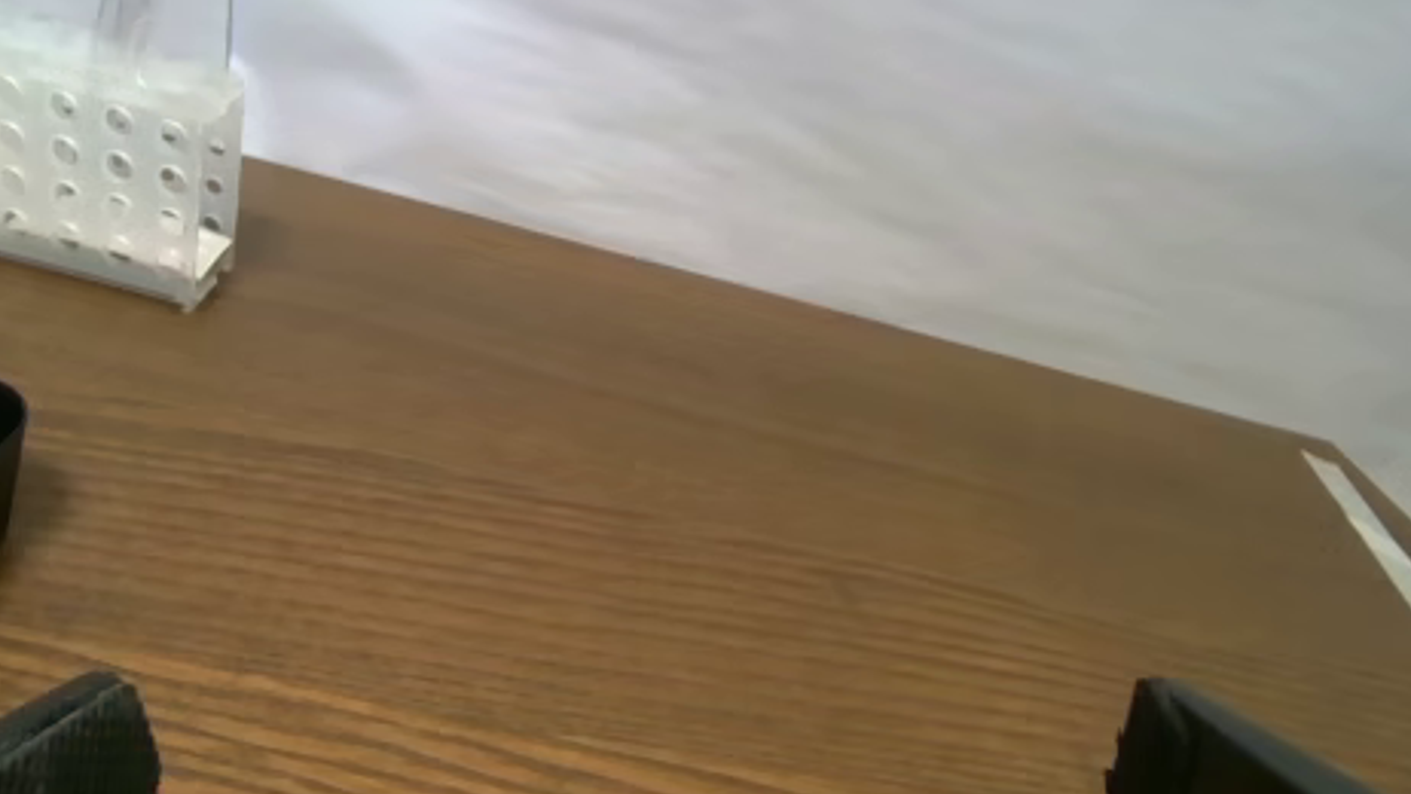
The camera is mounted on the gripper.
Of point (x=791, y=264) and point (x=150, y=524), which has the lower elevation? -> It's point (x=150, y=524).
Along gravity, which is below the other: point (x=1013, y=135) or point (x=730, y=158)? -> Point (x=730, y=158) is lower.
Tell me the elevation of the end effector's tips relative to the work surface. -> The tips are 17.4 cm up.
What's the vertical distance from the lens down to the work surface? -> It's 25.0 cm up.
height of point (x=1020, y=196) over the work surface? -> Its height is 10.7 cm.
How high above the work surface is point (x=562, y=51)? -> Its height is 11.2 cm.
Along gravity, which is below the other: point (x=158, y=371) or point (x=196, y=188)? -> It's point (x=158, y=371).
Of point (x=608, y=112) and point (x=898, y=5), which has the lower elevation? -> It's point (x=608, y=112).
